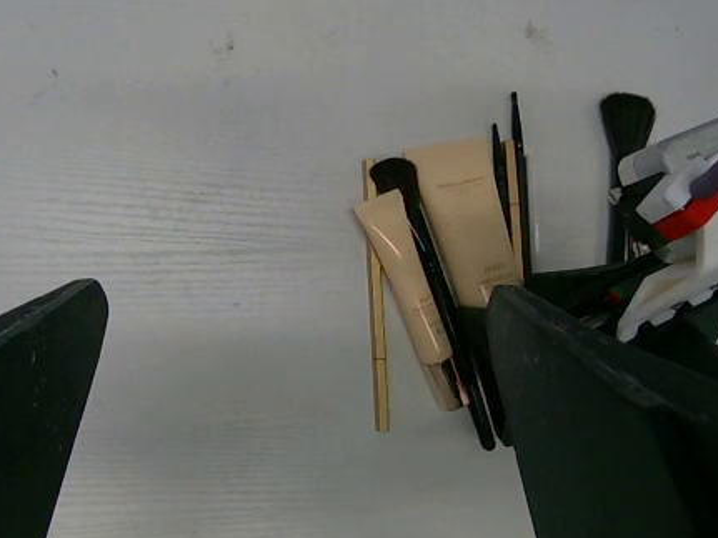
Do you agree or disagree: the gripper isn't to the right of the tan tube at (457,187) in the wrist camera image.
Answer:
Agree.
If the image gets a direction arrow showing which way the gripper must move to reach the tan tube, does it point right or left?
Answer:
Right.
